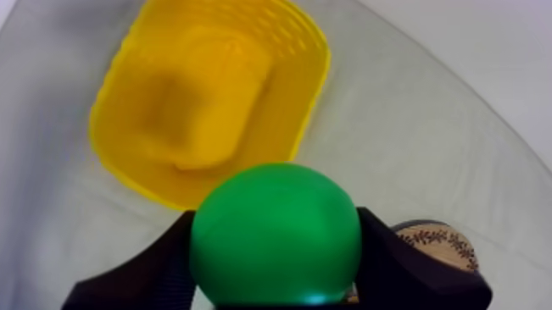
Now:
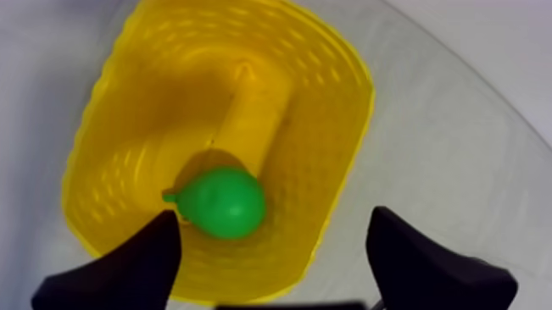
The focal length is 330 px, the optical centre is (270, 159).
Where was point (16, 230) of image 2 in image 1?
[30, 180]
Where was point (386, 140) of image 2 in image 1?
[350, 107]
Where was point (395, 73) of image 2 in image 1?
[358, 53]
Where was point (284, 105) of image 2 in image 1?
[264, 74]
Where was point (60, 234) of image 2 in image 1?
[71, 181]
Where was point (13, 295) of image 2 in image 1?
[20, 242]
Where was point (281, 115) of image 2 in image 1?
[262, 82]
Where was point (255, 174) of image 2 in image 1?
[239, 129]
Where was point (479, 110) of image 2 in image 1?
[436, 87]
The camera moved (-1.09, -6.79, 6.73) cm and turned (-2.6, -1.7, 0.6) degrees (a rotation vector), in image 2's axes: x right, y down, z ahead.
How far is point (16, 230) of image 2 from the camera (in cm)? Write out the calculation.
In image 1: (30, 180)
Lens distortion: too large to triangulate
Estimated depth ≈ 28.9 cm
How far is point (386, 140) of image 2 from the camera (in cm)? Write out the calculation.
In image 1: (350, 107)
Lens distortion: too large to triangulate
Estimated depth ≈ 34.7 cm
